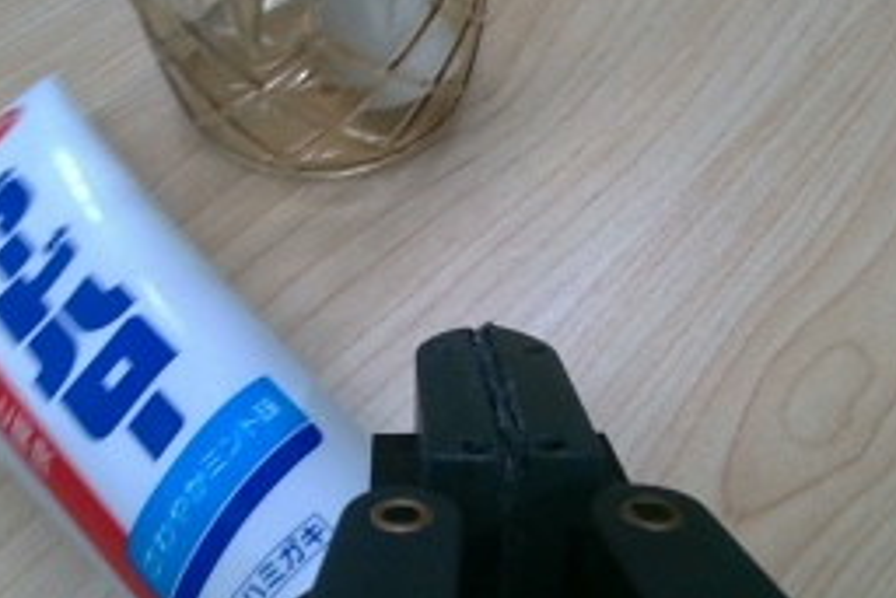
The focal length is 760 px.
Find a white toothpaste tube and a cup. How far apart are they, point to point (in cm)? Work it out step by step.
White toothpaste tube: at (26, 278), depth ≈ 12.7 cm
Cup: at (313, 26), depth ≈ 13.2 cm
Gap across the image ≈ 6.5 cm
Depth gap = 13.2 - 12.7 = 0.5 cm
Straight-line distance = √(gap across the image² + depth gap²) = √(6.5² + 0.5²) = 6.5 cm
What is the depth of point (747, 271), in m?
0.154
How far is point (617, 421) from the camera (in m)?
0.141
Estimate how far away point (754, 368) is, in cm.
14.5
